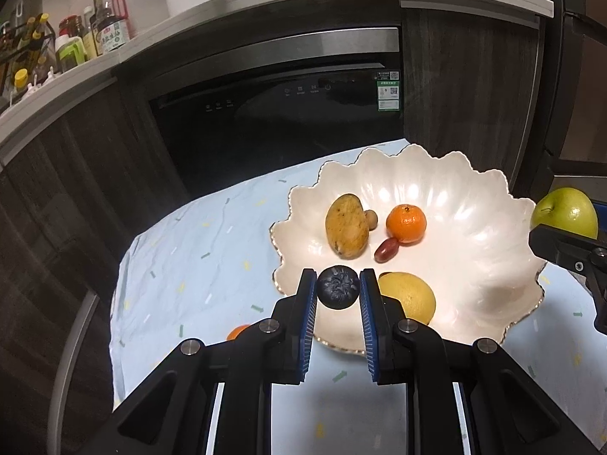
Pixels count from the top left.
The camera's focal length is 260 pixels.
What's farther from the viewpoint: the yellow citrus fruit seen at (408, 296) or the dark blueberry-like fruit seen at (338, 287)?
yellow citrus fruit

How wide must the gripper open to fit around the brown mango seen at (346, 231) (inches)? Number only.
1.9

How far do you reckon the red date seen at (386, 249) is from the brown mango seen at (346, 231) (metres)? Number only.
0.048

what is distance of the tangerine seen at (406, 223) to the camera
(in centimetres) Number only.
28.3

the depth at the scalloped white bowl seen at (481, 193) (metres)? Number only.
0.295

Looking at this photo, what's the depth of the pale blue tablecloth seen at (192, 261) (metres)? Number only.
0.315

